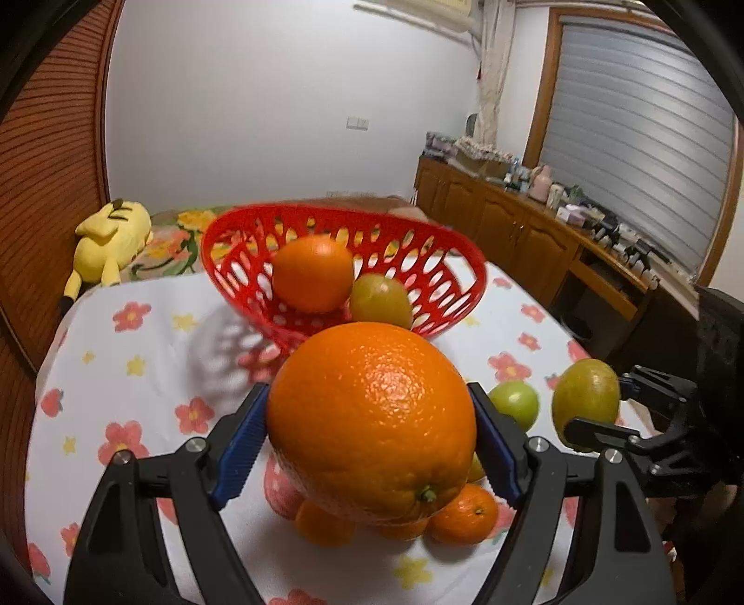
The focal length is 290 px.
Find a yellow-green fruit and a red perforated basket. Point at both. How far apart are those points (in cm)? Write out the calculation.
Yellow-green fruit: at (379, 300), depth ≈ 25.9 cm
Red perforated basket: at (233, 279), depth ≈ 24.4 cm
Difference across the image ≈ 13.7 cm
Depth difference = 25.9 − 24.4 = 1.5 cm
Total distance = √(difference across the image² + depth difference²) = √(13.7² + 1.5²) = 13.8 cm
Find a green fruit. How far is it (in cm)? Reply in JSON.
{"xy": [514, 403], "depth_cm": 19.6}
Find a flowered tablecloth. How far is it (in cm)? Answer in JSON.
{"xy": [140, 373], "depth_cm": 19.9}
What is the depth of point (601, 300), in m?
1.261
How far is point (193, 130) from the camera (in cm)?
137.0
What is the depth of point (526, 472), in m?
0.063
